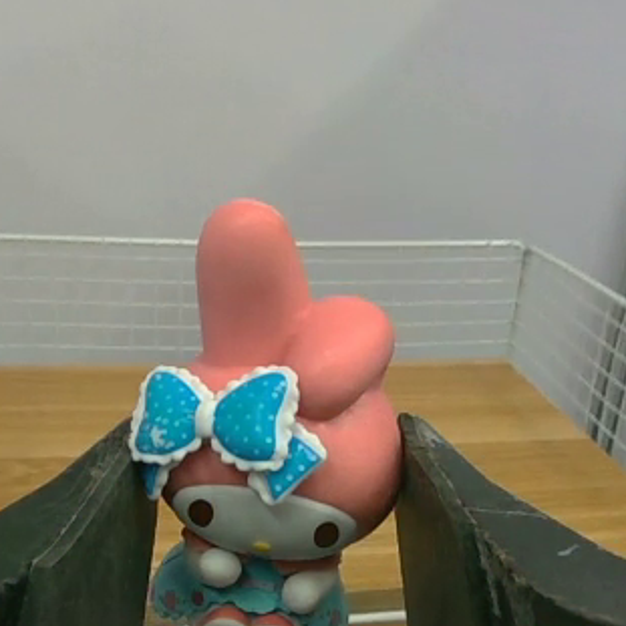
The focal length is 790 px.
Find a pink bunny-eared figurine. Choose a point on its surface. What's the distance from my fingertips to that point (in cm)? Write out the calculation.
Where the fingertips would meet: at (274, 436), depth ≈ 14.9 cm
Pink bunny-eared figurine: at (270, 443), depth ≈ 11.2 cm
Ahead = object depth - fingertip depth = 11.2 - 14.9 = -3.7 cm
Right of the fingertips ≈ -0.1 cm
Down from the fingertips ≈ -0.4 cm
Straight-line distance = √(ahead² + right² + down²) = √((-3.7)² + (-0.1)² + (-0.4)²) = 3.7 cm
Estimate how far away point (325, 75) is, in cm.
67.6
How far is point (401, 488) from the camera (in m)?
0.132
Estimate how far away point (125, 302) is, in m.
0.636
